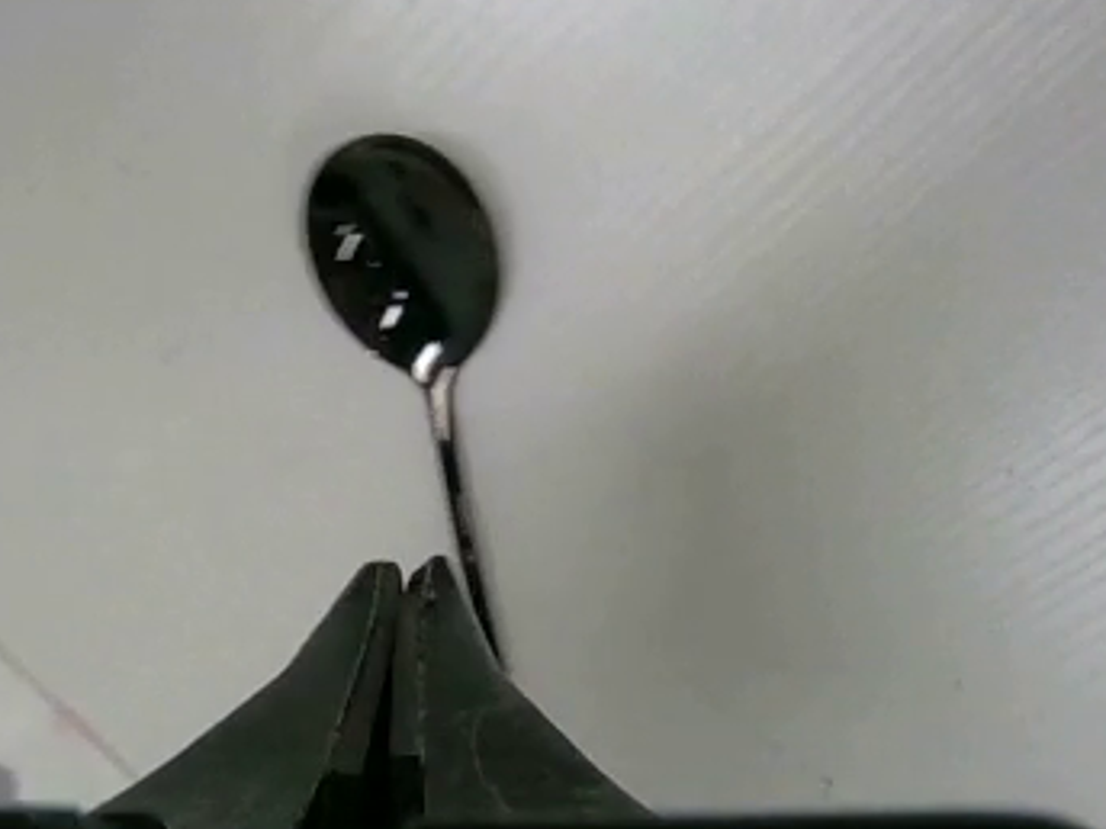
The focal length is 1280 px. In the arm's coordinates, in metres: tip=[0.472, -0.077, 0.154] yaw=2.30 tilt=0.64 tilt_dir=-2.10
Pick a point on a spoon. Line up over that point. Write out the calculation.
Spoon: at (400, 236)
Where the gripper would land: (564, 360)
Error right in the image: about -0.031 m
Error up in the image: about 0.027 m
Image right, in the arm's axes = (cos(yaw), sin(yaw)) = (cos(2.30), sin(2.30)) = (-0.666, 0.746)
Image up, in the arm's axes = (-sin(yaw), cos(yaw)) = (-0.746, -0.666)
Move = error right * image right + error up * image up = -0.031 * (-0.666, 0.746) + 0.027 * (-0.746, -0.666) = (0.001, -0.041) m
Target = tip + move = (0.472, -0.077) + (0.001, -0.041) = (0.473, -0.118) m
Distance to move = sqrt(0.001^2 + (-0.041)^2) = 0.041 m
Lined up before moving (within 0.02 m)? 0.041 >= 0.02, so no
